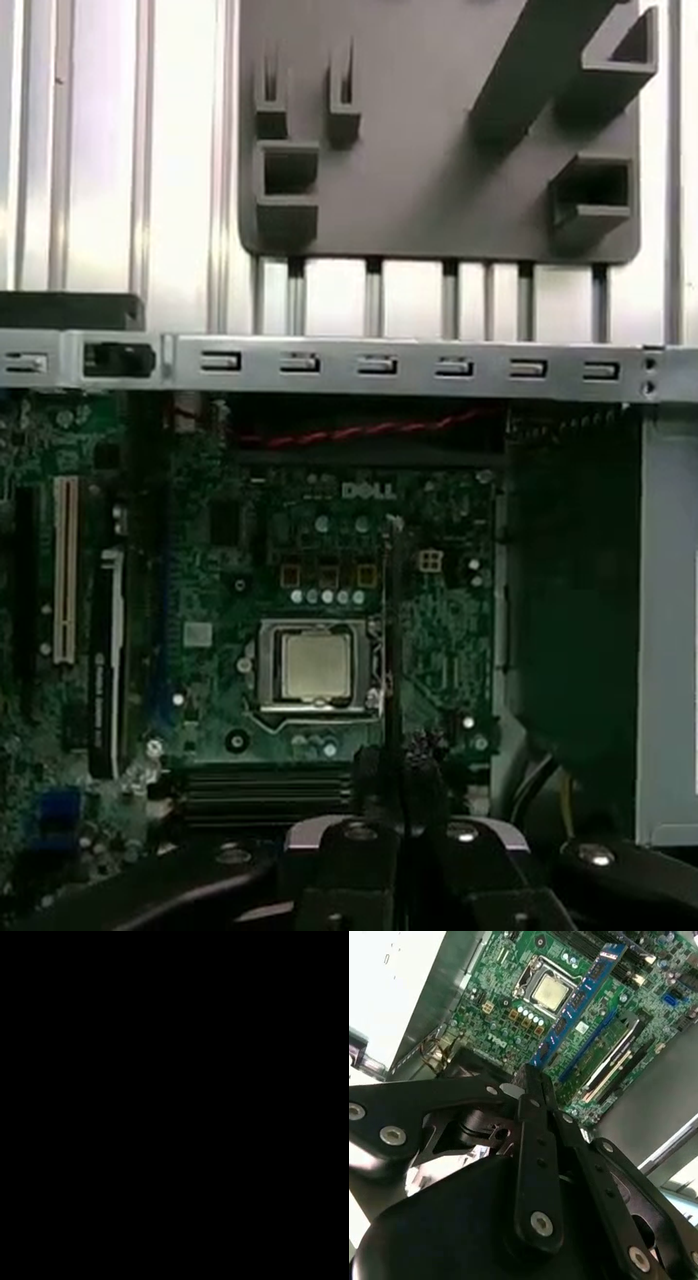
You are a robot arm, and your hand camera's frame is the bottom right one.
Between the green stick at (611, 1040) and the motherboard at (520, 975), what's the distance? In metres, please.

0.127 metres.

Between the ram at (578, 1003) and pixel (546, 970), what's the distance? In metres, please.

0.170 metres.

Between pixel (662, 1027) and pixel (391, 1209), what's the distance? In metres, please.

0.369 metres.

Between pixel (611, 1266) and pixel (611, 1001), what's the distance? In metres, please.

0.326 metres.

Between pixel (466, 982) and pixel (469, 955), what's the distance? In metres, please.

0.038 metres.

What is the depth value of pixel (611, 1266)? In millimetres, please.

67 millimetres.

